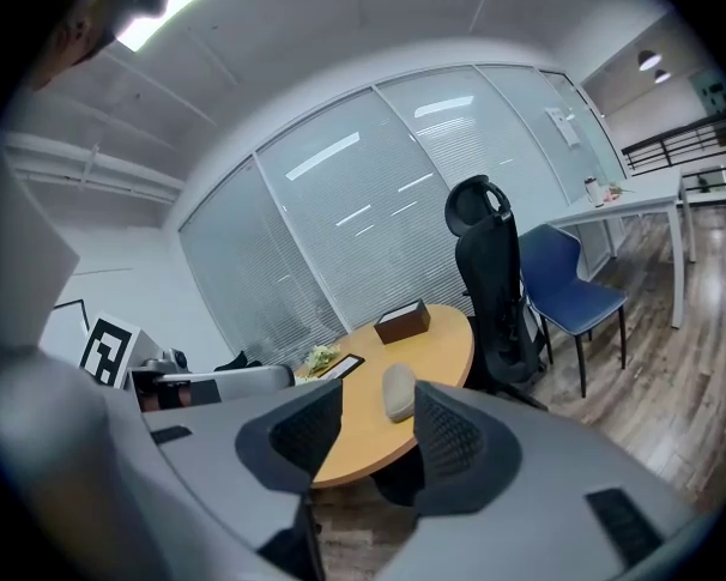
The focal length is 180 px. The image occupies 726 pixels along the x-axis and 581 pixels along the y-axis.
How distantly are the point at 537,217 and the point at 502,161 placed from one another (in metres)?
0.504

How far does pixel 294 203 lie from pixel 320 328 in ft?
3.018

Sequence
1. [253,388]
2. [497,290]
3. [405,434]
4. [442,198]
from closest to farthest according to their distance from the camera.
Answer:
[253,388] → [405,434] → [497,290] → [442,198]

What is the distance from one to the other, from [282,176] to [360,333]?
1247 mm

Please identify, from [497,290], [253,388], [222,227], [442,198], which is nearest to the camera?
[253,388]

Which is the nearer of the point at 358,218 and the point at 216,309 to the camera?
the point at 358,218

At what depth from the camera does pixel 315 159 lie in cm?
112.4

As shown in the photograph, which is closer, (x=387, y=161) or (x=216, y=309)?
(x=387, y=161)

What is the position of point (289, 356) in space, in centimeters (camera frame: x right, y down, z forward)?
(-59.1, 52.2, 135.2)

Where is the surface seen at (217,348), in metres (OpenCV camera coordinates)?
(-1.266, 0.489, 1.310)

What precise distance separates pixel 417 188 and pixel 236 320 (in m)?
1.719

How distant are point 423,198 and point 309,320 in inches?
45.64

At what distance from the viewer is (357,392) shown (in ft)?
1.637

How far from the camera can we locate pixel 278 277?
1272 millimetres

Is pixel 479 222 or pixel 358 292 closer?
pixel 479 222

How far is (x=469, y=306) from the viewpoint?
113.9cm

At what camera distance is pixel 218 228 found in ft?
4.167

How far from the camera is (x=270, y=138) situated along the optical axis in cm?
111.6

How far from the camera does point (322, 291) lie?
1.249 metres

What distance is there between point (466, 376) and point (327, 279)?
1.037 m

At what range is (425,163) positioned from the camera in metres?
1.047

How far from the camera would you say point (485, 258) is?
49.9 centimetres

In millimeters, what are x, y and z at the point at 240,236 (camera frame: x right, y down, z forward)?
(-968, -423, 1261)
